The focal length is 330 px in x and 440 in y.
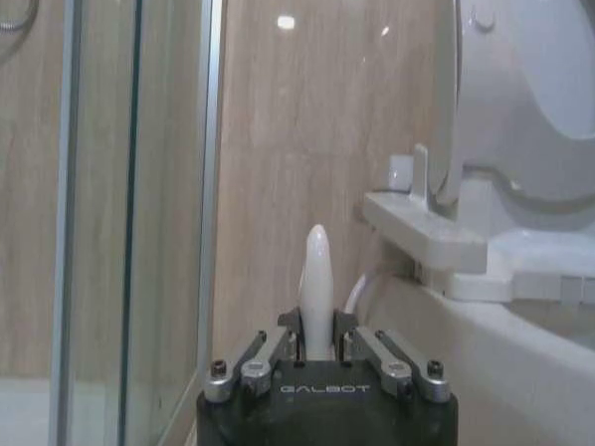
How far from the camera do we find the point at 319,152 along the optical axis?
77.6 cm

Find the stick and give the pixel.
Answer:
(315,279)

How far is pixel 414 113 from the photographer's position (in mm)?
794

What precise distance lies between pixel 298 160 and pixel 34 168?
61.0 centimetres

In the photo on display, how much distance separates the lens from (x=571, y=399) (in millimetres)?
265

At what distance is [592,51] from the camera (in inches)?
20.55

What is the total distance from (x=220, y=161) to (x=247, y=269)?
7.85 inches

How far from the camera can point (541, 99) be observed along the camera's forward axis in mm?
518

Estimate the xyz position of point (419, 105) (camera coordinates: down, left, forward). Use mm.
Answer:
(-220, -304, 795)

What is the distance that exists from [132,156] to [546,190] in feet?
1.914

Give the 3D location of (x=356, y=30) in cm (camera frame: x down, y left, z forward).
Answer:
(-35.4, -14.5, 78.7)

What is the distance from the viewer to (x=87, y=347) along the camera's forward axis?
0.357 m

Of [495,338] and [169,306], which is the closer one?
[495,338]

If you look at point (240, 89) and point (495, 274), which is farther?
point (240, 89)

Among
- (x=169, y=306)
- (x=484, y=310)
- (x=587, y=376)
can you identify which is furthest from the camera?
(x=169, y=306)

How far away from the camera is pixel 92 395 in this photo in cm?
36.8

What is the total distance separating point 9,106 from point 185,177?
0.455m

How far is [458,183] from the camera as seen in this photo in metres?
0.464
